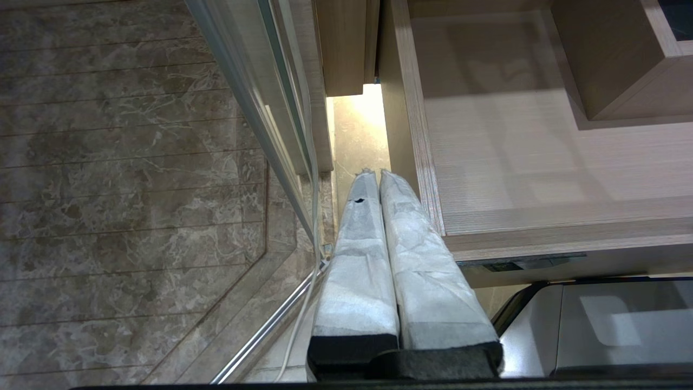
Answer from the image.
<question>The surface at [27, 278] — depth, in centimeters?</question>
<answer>approximately 19.9cm</answer>
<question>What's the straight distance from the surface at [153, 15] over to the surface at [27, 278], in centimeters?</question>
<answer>approximately 19.0cm</answer>
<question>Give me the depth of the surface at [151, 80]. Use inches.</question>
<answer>approximately 9.4in</answer>
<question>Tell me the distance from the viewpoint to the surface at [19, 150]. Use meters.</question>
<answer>approximately 0.222m</answer>
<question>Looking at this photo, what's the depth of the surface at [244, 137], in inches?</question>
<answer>approximately 8.9in</answer>
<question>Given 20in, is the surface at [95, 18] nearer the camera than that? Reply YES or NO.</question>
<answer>YES</answer>
